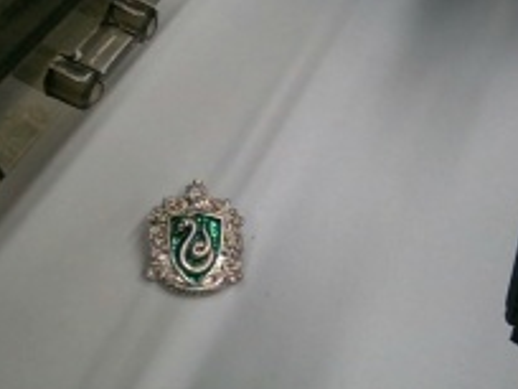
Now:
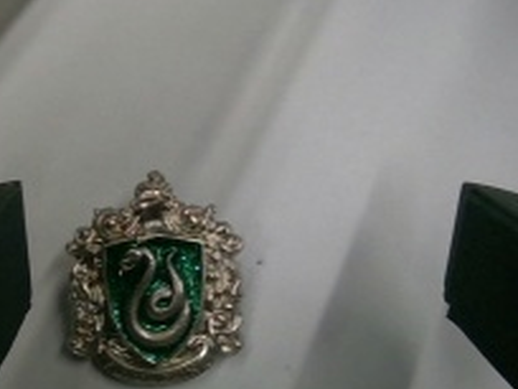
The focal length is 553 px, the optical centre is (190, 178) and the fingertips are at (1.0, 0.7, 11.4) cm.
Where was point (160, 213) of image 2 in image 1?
[200, 201]
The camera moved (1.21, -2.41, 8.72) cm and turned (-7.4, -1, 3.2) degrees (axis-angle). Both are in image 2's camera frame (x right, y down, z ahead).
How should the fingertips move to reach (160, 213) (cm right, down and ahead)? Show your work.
Match in image 1: (200, 201)
Lens distortion: small
With the camera's turn undone = (200, 201) rotated by (7.4, 1, -3.2) degrees = (209, 129)
Shift in y = 129 - 213 = -84 px
Pixels from centre = 129 - 178 = -49 px
Depth = (focal length * move down - pixels from centre * move ahead) / shift = (553 * (-2.41) - (-49) * 8.72) / (-84) = (-1332.73 - (-427.28)) / (-84) = -905.45 / (-84) = 10.8 cm
Right of the camera = (x - centre x) * depth / focal length = (160 - 190) * 10.8 / 553 = -0.6 cm
Down from the camera = (y - centre y) * depth / focal length = (213 - 178) * 10.8 / 553 = 0.7 cm
From the fingertips = (right, down, depth) - fingertips = (-0.6, 0.7, 10.8) - (1.0, 0.7, 11.4) = (-1.6, 0.0, -0.6) cm
Would the fingertips close on that exact spot? yes
